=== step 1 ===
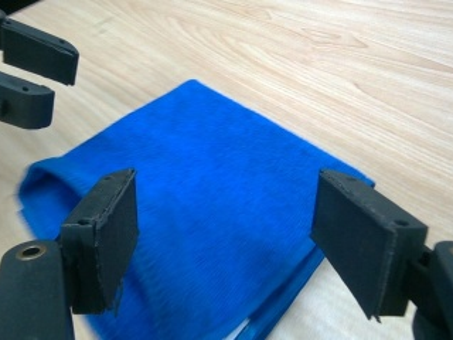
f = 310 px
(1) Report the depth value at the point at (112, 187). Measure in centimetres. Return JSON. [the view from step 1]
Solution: {"estimate_cm": 8.5}
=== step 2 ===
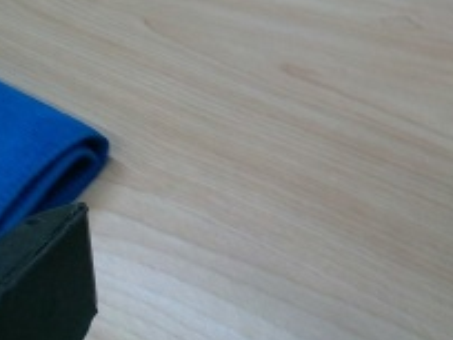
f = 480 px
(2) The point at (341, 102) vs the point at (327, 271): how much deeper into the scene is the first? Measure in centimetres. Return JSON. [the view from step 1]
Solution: {"estimate_cm": 7.3}
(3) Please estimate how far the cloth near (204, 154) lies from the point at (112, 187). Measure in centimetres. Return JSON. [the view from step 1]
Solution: {"estimate_cm": 10.0}
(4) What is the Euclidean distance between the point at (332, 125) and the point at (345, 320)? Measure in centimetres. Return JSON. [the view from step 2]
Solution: {"estimate_cm": 8.8}
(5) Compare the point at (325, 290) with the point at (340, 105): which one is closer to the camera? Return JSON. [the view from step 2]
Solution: {"estimate": "point at (325, 290)"}
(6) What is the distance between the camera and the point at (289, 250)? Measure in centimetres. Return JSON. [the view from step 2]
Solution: {"estimate_cm": 17.4}
